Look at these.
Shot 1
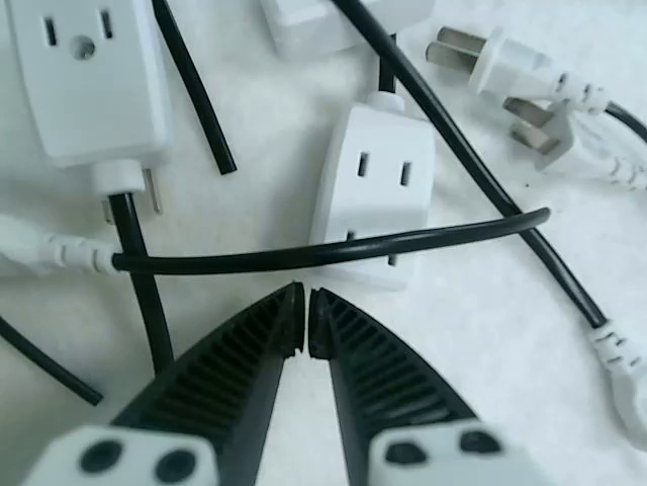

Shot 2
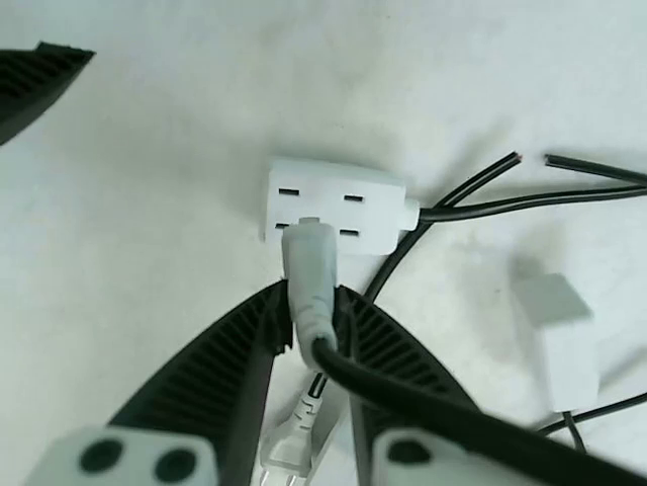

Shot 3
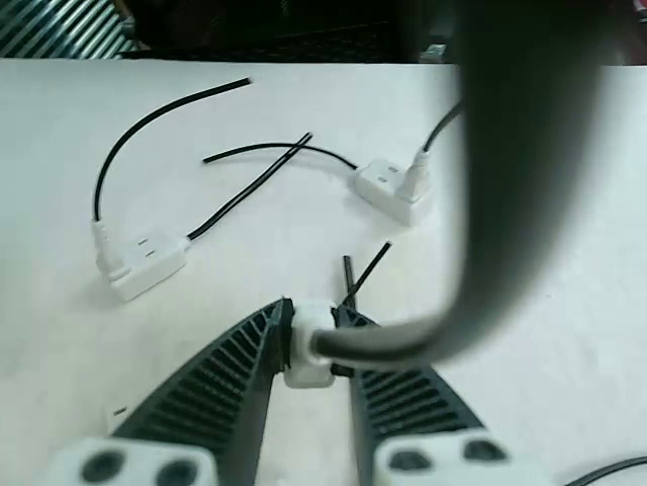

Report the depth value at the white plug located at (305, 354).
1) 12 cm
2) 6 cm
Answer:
1) 12 cm
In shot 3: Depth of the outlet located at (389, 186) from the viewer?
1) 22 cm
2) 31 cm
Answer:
2) 31 cm
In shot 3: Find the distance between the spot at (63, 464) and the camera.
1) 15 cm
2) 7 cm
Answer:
2) 7 cm
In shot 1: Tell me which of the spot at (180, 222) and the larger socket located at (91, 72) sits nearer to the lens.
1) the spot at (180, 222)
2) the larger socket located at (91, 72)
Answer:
2) the larger socket located at (91, 72)
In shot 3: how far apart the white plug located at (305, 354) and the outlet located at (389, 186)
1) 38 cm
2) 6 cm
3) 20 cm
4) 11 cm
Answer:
3) 20 cm
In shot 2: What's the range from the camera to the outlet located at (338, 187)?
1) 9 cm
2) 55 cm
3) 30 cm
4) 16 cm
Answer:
4) 16 cm
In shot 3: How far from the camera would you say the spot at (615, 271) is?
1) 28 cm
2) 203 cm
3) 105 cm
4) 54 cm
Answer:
1) 28 cm
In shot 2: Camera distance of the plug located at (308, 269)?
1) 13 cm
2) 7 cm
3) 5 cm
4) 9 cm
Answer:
1) 13 cm
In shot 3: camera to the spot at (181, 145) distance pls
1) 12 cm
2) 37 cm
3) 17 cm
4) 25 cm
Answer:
2) 37 cm
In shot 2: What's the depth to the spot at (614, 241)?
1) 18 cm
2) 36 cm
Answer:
1) 18 cm
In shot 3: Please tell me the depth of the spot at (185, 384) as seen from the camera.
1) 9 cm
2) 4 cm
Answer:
1) 9 cm
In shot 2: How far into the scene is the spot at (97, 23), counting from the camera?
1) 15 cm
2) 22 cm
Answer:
1) 15 cm
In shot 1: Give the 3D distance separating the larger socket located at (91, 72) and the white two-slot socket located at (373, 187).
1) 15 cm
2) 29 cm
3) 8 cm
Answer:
3) 8 cm
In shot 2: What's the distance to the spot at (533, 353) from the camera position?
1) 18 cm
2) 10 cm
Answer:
1) 18 cm
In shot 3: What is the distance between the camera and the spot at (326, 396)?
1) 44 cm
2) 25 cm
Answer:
2) 25 cm
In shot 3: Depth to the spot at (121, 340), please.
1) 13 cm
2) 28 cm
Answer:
2) 28 cm
